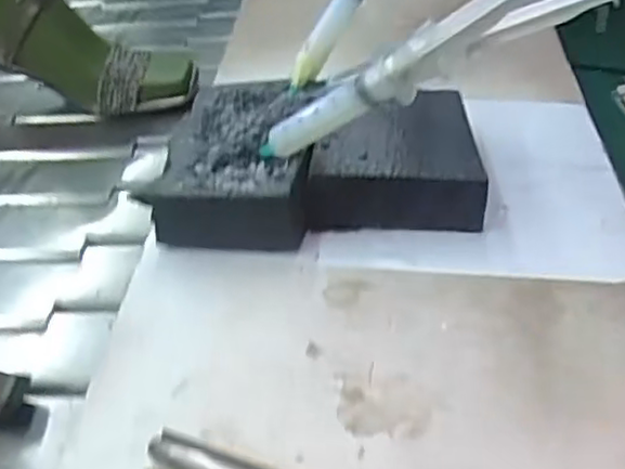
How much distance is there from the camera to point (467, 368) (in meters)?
0.312

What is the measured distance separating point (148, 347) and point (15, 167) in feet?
1.047

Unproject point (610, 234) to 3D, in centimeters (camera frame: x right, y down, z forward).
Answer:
(14.6, 0.0, 37.7)

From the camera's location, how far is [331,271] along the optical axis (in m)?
0.366

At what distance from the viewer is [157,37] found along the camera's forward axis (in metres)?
0.810

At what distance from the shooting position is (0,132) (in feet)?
2.130

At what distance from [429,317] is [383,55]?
0.381 feet

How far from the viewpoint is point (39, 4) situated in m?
0.612

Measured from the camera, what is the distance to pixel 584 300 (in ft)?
1.117

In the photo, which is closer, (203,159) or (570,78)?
(203,159)

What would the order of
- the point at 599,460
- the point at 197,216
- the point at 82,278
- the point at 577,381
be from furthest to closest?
1. the point at 82,278
2. the point at 197,216
3. the point at 577,381
4. the point at 599,460

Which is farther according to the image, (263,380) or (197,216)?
(197,216)

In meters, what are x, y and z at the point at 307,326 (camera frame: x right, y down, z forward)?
(-0.002, 0.041, 0.340)

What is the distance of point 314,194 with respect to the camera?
1.242 ft

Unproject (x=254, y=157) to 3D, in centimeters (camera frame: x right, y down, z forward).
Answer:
(-3.1, -4.0, 40.1)

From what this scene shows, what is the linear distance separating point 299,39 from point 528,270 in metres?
0.359

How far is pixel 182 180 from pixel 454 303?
0.478 ft

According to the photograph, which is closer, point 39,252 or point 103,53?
point 39,252

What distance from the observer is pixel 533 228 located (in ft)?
1.269

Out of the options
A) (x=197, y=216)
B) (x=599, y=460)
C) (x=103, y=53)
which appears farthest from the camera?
(x=103, y=53)

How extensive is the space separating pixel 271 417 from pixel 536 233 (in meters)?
0.168

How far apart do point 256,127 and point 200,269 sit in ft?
0.303

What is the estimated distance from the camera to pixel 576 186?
0.409 meters
